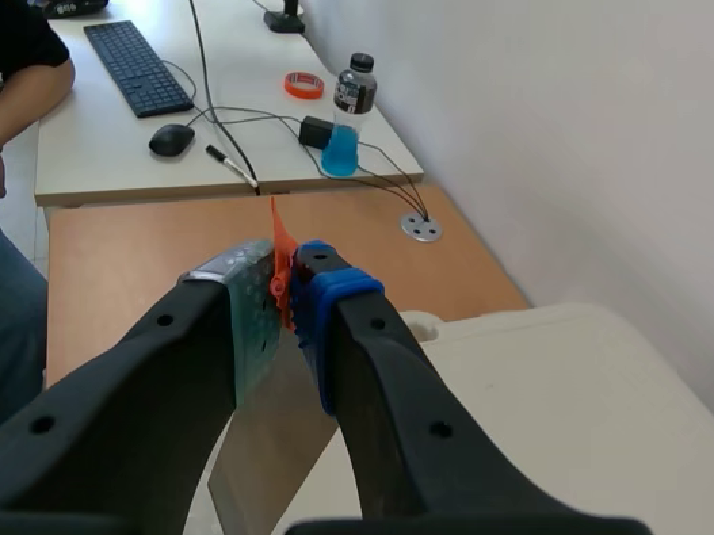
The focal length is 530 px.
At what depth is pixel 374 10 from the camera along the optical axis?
119.2 centimetres

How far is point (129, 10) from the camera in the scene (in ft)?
4.225

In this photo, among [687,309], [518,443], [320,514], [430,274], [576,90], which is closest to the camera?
[320,514]

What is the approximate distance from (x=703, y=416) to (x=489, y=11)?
26.60 inches

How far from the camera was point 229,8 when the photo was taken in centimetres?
142.9

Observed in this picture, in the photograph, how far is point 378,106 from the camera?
1.239m

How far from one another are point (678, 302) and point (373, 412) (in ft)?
2.243

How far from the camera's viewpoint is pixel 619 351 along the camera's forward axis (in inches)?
20.46

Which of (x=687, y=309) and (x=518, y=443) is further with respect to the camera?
(x=687, y=309)

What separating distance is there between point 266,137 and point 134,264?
1.295 ft

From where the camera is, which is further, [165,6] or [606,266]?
[165,6]

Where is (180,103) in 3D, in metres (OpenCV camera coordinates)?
(-0.346, -0.322, 1.015)

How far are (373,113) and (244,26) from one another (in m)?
0.480

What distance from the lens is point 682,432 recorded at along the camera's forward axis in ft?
1.530

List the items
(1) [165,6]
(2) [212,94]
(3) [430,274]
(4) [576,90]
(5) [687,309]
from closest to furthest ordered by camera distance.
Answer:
(5) [687,309], (4) [576,90], (3) [430,274], (2) [212,94], (1) [165,6]

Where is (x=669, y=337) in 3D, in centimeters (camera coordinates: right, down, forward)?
(38.3, 8.6, 66.0)

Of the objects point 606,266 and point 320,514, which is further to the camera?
point 606,266

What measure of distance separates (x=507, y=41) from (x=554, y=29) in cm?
10.1

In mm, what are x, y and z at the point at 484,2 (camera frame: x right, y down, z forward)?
(211, -441, 866)

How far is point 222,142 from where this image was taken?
0.975 metres

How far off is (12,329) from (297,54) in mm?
891

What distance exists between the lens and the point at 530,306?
87.7 centimetres

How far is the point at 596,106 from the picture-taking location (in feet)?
2.312
